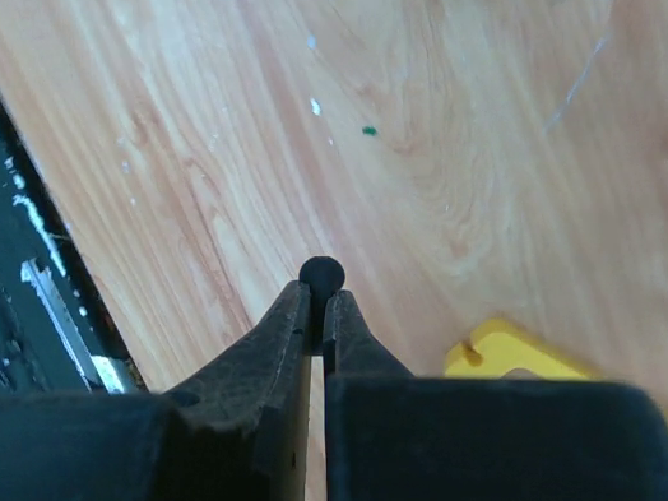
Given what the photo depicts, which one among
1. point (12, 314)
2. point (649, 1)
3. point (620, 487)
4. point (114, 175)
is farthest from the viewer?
point (12, 314)

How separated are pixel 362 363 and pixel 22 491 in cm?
6.4

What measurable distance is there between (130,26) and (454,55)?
141mm

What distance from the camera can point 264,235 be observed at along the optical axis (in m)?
0.250

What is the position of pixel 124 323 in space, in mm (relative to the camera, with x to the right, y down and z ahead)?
(-104, 36, 276)

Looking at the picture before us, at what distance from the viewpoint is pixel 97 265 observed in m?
0.270

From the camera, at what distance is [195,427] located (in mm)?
44

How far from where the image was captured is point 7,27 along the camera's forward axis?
24.8cm

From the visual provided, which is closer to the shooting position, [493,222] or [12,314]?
[493,222]

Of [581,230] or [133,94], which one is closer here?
[581,230]

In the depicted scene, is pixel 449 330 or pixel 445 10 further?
pixel 449 330

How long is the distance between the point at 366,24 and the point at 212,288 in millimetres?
138

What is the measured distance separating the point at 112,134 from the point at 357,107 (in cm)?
11.5

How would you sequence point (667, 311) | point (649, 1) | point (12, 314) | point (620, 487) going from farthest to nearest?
point (12, 314) → point (667, 311) → point (649, 1) → point (620, 487)

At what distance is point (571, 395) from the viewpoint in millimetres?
34

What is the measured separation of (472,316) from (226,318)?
0.115 meters

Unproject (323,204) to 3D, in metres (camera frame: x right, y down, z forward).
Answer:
(-0.005, -0.020, 0.241)

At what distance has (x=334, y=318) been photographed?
0.117m

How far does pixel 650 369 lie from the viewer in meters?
0.233

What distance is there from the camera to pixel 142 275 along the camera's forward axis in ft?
0.876

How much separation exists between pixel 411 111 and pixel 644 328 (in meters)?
0.134

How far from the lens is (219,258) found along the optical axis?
257 mm

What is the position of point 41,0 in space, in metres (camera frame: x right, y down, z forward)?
(-0.131, -0.112, 0.241)
